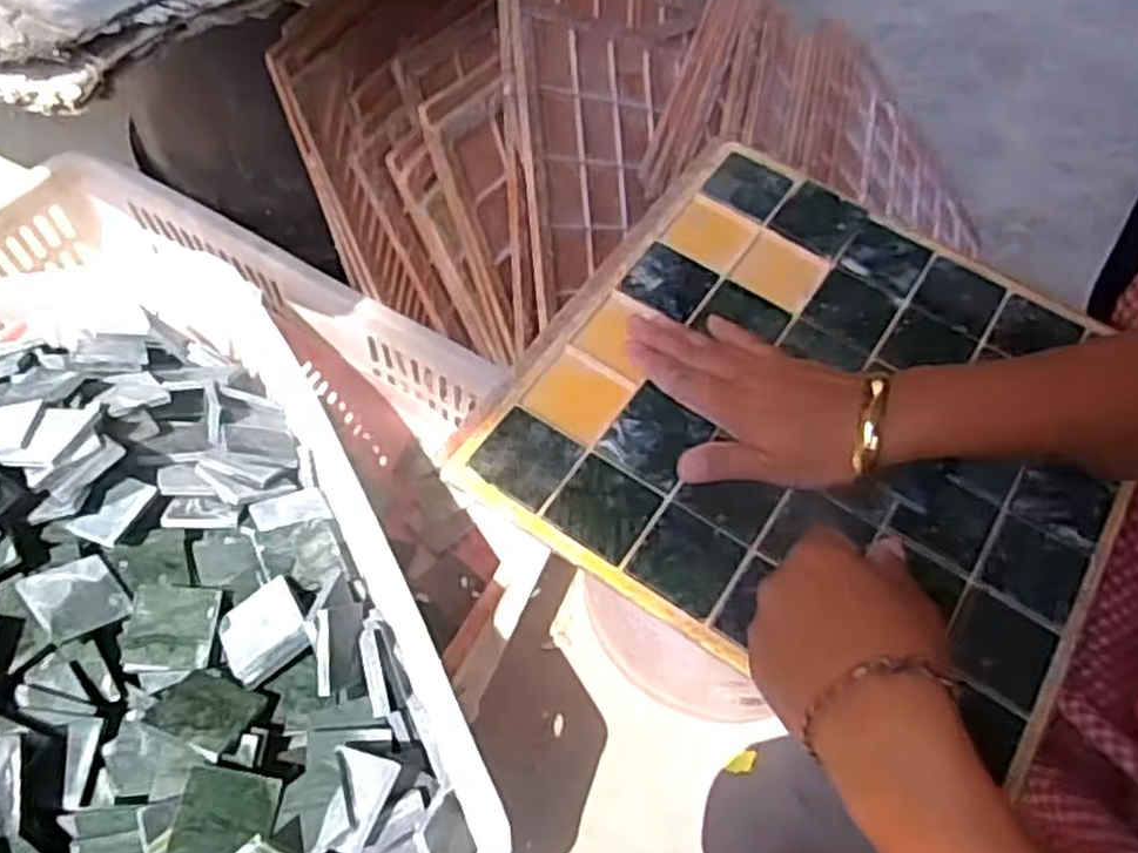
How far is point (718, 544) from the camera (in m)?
0.49
